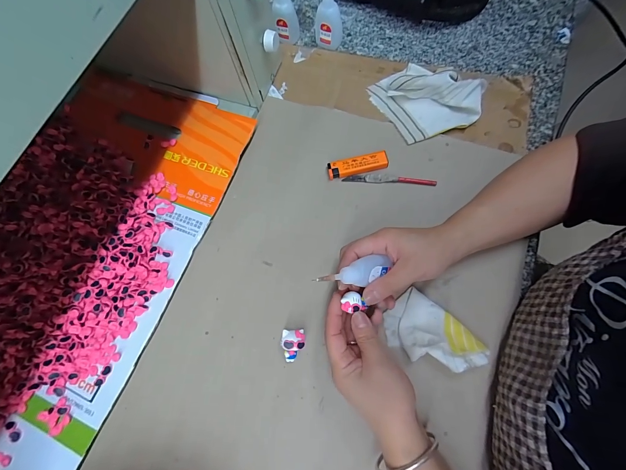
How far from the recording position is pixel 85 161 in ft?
1.335

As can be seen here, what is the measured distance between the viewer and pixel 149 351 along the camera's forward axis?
1.116 feet

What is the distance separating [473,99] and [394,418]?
407mm

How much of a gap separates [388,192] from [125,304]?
0.358 m

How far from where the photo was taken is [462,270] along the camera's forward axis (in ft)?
1.143

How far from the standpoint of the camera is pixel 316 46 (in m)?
0.490

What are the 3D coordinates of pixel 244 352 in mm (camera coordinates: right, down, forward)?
(-81, 139, 341)

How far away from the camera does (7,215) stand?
1.222ft

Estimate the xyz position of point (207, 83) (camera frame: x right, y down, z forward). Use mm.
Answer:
(-159, -228, 434)

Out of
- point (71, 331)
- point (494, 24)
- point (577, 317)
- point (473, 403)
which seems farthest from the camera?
point (494, 24)

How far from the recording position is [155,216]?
15.32 inches

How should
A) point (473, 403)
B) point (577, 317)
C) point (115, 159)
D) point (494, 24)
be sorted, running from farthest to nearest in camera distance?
point (494, 24)
point (115, 159)
point (473, 403)
point (577, 317)

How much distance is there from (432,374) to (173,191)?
395 millimetres

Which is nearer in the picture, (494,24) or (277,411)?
(277,411)

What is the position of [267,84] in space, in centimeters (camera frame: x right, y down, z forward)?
(-7.2, -23.9, 45.9)

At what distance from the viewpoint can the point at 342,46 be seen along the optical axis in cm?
49.3

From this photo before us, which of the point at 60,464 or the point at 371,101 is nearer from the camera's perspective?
the point at 60,464

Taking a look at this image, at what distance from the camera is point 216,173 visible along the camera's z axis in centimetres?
40.3

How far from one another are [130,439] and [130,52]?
1.584 ft

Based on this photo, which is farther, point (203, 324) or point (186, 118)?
point (186, 118)

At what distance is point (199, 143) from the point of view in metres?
0.418

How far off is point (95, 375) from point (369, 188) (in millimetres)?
399

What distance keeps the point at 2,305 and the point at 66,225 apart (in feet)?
0.361
